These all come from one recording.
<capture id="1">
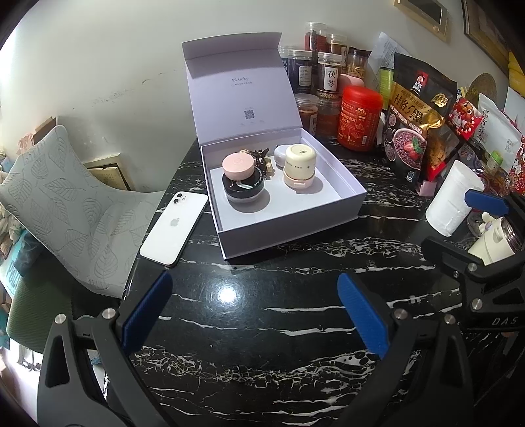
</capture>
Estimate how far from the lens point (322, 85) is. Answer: Roughly 39.9cm.
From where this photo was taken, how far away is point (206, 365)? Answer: Roughly 17.5cm.
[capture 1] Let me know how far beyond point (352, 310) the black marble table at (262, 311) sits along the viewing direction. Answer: Roughly 13.4cm.
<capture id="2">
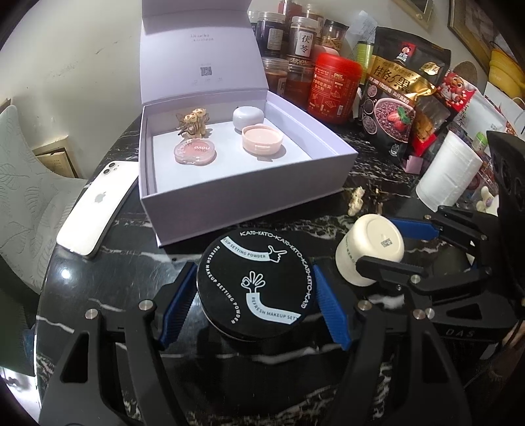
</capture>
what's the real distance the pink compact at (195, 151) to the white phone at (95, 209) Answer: Roughly 14.4cm.
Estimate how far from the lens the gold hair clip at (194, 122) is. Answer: Roughly 26.0cm.
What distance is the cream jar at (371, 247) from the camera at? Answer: Roughly 12.9cm.
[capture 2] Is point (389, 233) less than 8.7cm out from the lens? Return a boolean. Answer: False
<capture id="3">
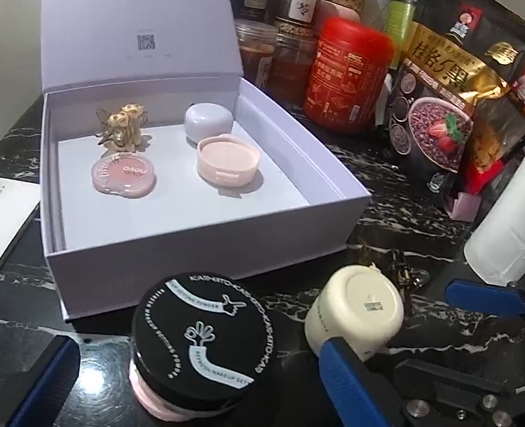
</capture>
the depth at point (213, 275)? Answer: Roughly 16.2cm.
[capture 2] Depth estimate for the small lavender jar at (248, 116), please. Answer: Roughly 28.1cm.
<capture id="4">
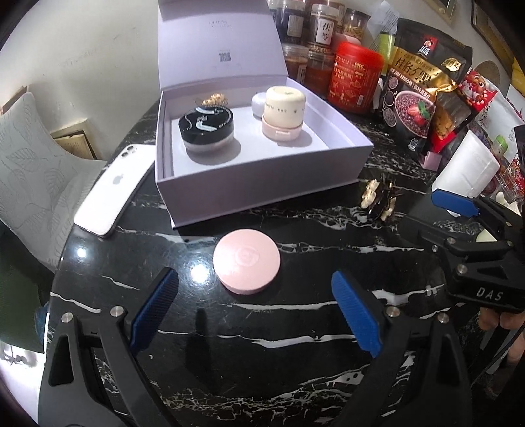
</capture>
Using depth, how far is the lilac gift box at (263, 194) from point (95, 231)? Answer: Roughly 18.1cm.
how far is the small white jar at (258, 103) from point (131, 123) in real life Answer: Roughly 56.3cm.
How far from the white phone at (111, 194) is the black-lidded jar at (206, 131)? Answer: Roughly 13.3cm.
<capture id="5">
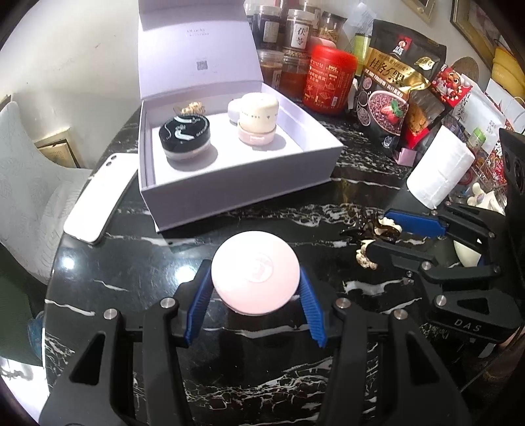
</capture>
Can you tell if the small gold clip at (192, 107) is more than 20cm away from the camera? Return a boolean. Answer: True
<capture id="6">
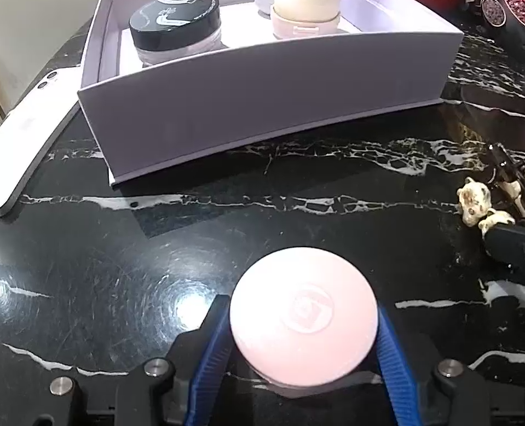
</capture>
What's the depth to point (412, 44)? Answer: Roughly 16.0cm.
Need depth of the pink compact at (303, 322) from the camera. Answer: Roughly 10.4cm.
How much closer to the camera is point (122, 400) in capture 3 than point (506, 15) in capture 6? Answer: 10.7cm.
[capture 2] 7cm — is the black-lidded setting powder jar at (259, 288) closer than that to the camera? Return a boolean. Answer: False
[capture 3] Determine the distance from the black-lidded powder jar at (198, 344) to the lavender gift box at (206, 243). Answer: Roughly 6.7cm.
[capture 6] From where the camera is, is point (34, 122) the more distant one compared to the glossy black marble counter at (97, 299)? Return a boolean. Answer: True
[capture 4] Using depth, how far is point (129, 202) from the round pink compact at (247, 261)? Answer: Roughly 15.1cm.
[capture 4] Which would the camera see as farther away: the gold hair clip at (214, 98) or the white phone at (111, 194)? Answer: The gold hair clip.
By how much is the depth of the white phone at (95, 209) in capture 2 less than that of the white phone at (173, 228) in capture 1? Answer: 13.0cm.
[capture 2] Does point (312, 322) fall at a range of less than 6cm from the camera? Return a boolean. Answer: False
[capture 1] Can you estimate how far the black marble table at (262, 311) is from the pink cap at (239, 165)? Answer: Roughly 21.0cm.
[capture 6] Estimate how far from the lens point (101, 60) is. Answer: Roughly 18.3cm.
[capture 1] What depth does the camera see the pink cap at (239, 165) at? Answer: Roughly 30.3cm.
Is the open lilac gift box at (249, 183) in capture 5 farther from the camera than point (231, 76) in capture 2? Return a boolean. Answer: False
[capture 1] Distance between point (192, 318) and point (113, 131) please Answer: Roughly 80.9cm.
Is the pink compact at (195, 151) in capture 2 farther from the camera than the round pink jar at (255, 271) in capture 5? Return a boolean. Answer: True
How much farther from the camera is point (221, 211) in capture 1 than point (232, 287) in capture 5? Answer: 22.9cm.
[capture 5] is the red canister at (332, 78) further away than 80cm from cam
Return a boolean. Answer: False
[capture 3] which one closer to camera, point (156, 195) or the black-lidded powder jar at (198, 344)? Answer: The black-lidded powder jar at (198, 344).
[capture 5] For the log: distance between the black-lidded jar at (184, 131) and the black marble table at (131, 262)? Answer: Roughly 16.2cm.
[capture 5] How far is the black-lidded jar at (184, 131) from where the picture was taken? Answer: Roughly 22.3cm.
